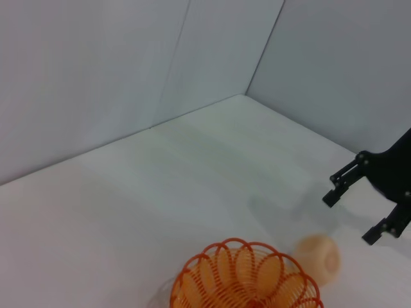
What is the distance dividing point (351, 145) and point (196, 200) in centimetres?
49.5

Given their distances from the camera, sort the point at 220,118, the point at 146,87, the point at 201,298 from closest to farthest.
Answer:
the point at 201,298 → the point at 146,87 → the point at 220,118

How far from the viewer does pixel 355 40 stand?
32.04 inches

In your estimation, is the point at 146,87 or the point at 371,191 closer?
the point at 146,87

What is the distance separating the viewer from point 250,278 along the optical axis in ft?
1.412

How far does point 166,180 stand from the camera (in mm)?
570

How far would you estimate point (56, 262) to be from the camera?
0.394 m

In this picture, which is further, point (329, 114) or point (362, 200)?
point (329, 114)

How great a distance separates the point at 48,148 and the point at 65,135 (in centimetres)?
2.6

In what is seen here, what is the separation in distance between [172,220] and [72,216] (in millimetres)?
122

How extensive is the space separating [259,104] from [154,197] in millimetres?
513

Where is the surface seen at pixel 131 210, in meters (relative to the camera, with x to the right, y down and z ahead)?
(-0.088, 0.069, 0.493)

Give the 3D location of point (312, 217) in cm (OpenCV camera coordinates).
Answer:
(17.3, 9.7, 61.6)

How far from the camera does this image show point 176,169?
0.602 m

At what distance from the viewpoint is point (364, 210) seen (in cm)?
68.8

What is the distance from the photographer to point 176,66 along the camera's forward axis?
24.60 inches

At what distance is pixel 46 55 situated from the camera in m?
0.402

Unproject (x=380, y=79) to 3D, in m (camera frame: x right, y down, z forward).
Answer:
(0.370, -0.158, 0.816)

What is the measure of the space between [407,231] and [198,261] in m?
0.454

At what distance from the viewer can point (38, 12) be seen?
14.33 inches

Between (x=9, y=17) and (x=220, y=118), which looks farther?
(x=220, y=118)

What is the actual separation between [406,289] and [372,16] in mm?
526

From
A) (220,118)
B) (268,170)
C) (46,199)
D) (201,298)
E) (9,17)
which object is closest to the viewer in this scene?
(9,17)
